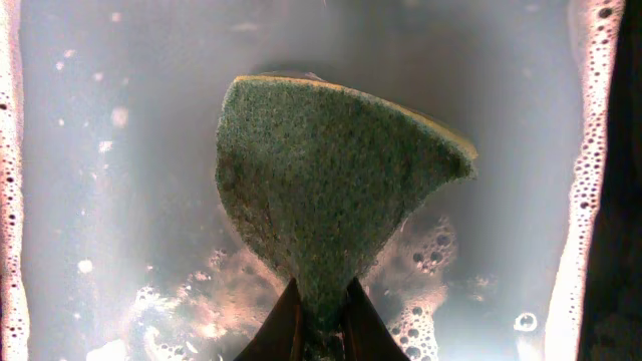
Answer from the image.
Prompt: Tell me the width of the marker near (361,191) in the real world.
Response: no marker in view

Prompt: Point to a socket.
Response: socket not visible

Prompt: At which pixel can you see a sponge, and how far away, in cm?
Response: (321,191), 8.3 centimetres

